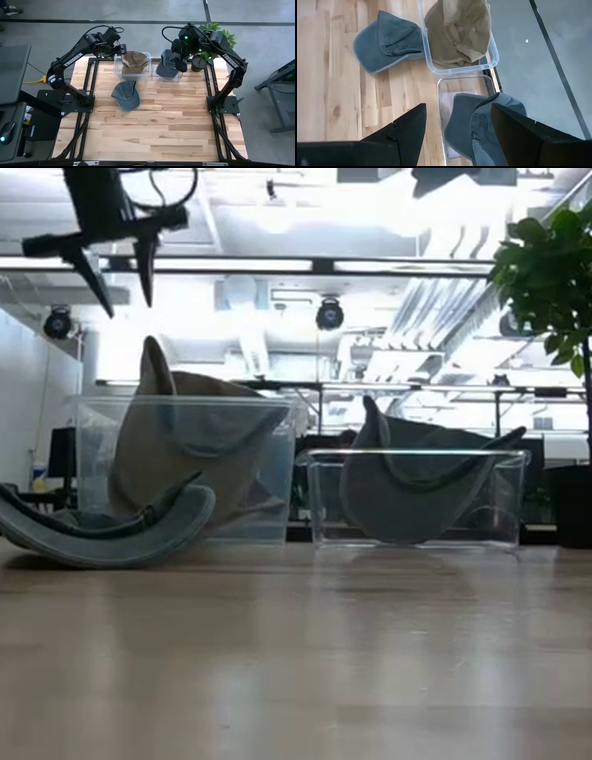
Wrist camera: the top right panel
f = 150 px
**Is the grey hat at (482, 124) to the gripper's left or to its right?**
right

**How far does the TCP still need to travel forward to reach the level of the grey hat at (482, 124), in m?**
~0.250 m

